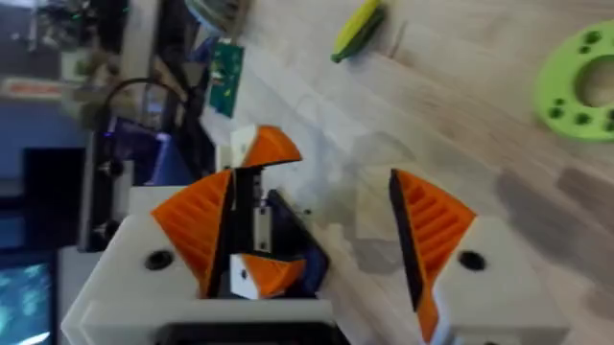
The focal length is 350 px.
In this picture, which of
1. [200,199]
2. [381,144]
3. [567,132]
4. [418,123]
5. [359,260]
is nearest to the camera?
[200,199]

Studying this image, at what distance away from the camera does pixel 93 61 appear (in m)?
2.939

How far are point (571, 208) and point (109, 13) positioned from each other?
343.1 cm

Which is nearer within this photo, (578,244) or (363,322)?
(578,244)

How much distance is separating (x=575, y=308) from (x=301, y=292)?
0.378 meters

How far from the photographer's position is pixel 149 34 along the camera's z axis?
5.921ft

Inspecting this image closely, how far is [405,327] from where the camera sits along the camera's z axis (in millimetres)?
418

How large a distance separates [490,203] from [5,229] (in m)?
3.323

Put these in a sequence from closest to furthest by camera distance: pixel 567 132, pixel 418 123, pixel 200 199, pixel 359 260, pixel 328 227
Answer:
pixel 200 199, pixel 567 132, pixel 418 123, pixel 359 260, pixel 328 227

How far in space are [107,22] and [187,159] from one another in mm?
2571

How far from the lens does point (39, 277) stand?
241.6 cm

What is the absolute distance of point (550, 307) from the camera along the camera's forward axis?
0.100 m

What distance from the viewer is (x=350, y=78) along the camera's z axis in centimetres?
49.6

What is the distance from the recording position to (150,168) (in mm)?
1146

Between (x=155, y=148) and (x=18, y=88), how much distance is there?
8.506 ft

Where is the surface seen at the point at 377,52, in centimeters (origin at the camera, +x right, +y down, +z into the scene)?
(8.6, -15.0, 45.6)

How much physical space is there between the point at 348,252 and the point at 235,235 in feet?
0.598

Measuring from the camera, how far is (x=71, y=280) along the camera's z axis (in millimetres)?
2199

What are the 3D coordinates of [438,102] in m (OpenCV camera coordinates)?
(0.139, -0.071, 0.383)

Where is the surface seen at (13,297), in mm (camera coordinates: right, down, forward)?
(-1956, 860, 2304)

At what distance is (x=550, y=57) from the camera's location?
28.0 cm

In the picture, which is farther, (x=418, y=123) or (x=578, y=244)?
(x=418, y=123)

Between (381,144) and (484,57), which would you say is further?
(381,144)
